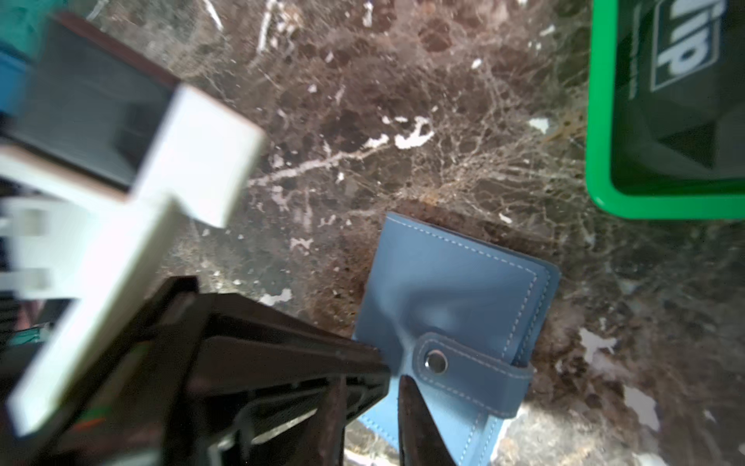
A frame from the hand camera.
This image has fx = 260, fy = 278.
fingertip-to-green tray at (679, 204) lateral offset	3.1 in right
